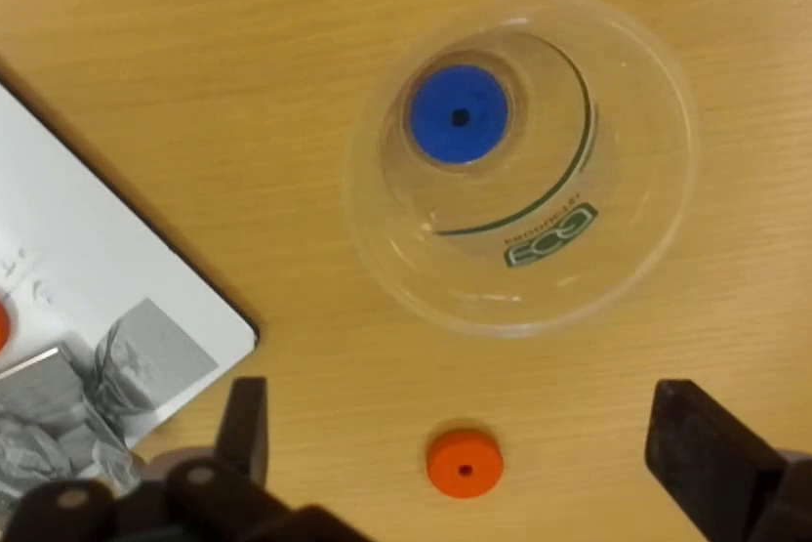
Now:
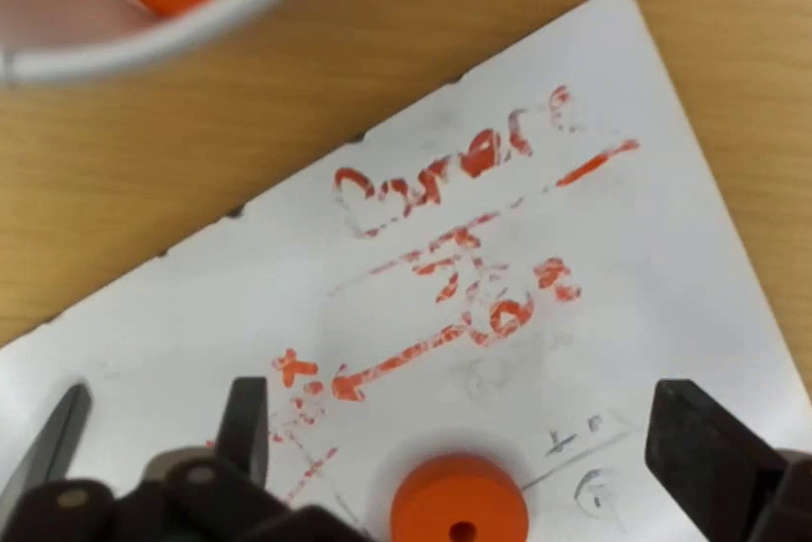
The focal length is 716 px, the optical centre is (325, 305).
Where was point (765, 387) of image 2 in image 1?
[107, 213]
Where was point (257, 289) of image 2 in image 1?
out of view
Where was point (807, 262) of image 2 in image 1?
[109, 132]
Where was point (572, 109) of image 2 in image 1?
out of view
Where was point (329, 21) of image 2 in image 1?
out of view
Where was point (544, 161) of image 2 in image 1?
out of view
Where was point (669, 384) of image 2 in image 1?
on the gripper
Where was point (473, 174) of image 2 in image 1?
out of view
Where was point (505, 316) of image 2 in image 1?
out of view
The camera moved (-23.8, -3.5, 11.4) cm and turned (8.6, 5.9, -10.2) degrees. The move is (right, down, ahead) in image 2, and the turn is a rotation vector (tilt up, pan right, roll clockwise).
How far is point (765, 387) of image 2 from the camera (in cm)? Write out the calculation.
Match in image 1: (107, 213)
Lens distortion: small
Corrected for the turn = (107, 213) rotated by (-8.6, -5.9, 10.2) degrees = (38, 274)
Parallax in x = 38 - 765 = -727 px
Pixels from centre = 38 - 325 = -287 px
Depth = (focal length * move right - pixels from centre * move ahead) / parallax = (716 * (-23.8) - (-287) * 11.4) / (-727) = (-17040.8 - (-3271.8)) / (-727) = -13769 / (-727) = 18.9 cm
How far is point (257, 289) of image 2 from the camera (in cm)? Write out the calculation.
Match in image 1: out of view, so can't triangulate
Depth by eye ~ 18.4 cm
